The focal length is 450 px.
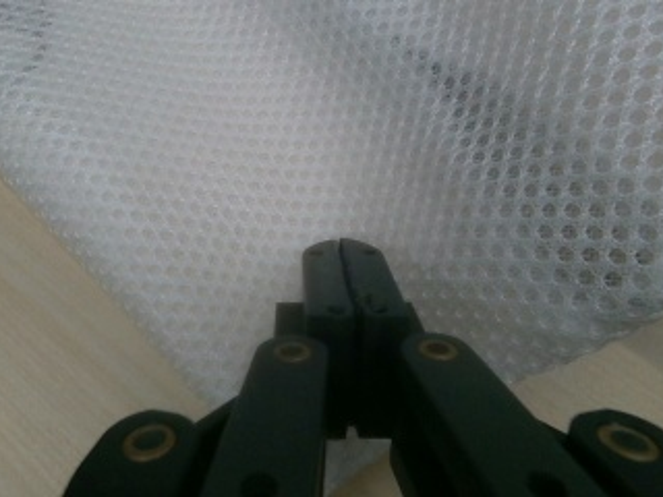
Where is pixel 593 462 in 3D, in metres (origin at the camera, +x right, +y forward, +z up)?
(0.030, 0.055, -0.025)

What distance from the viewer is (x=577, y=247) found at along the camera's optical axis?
0.314ft

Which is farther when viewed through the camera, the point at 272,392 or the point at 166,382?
the point at 166,382

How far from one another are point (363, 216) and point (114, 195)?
0.204 feet

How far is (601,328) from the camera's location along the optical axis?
9.5 cm

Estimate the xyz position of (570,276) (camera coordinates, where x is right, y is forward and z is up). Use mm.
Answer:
(49, 96, -6)

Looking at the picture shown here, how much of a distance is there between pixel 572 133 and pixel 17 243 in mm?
163

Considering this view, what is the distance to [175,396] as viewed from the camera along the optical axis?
0.130 m

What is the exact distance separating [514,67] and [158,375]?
0.415ft

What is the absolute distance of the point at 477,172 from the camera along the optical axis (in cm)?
10.5

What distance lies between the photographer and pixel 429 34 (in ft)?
0.392

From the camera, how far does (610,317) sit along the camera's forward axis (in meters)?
0.094

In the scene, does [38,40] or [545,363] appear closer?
[545,363]

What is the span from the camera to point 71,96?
124 mm

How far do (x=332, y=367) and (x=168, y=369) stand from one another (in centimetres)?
7.7

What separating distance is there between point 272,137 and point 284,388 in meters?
0.081

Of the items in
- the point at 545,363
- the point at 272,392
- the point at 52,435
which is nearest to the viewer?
the point at 272,392

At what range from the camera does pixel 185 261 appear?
10.5 cm

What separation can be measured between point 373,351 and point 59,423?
0.358 feet

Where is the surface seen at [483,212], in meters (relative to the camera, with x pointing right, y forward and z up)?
(0.035, 0.107, 0.008)

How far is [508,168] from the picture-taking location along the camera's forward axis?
104 millimetres

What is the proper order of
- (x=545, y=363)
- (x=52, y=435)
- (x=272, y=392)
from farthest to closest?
(x=52, y=435) > (x=545, y=363) > (x=272, y=392)
